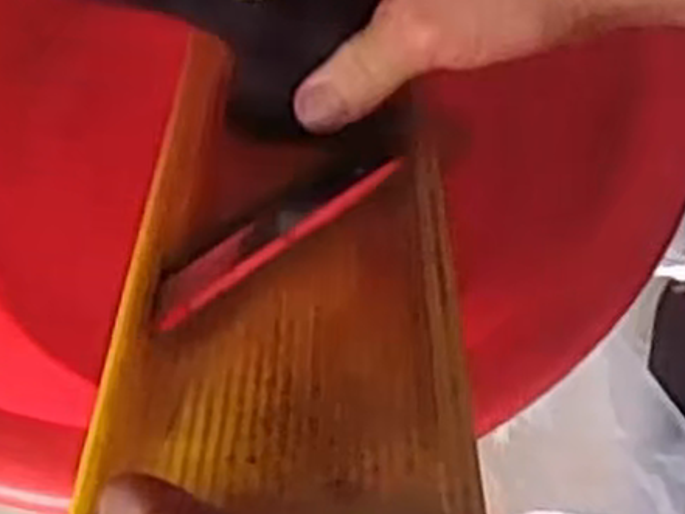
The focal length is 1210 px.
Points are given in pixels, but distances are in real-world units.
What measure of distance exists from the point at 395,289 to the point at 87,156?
0.222 metres

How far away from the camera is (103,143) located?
0.548m

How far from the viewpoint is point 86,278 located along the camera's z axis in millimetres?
516

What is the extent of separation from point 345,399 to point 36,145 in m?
0.259

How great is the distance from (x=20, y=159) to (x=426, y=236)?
0.217m

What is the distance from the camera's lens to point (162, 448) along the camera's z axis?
315 millimetres

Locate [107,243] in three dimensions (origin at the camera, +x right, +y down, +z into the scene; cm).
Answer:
(-10.1, -0.6, 52.8)

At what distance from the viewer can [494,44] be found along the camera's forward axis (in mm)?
382

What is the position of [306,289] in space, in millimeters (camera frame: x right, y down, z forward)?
(-11, 10, 372)

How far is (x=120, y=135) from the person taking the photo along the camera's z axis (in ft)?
1.806

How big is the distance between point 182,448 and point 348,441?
0.042 m

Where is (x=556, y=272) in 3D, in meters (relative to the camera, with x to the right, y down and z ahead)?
(0.070, 0.005, 0.397)

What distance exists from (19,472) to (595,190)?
20.2 centimetres

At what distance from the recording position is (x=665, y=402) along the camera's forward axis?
672 millimetres

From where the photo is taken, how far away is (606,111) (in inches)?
16.08

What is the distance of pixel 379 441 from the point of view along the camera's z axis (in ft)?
1.033

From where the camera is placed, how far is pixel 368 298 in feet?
1.208
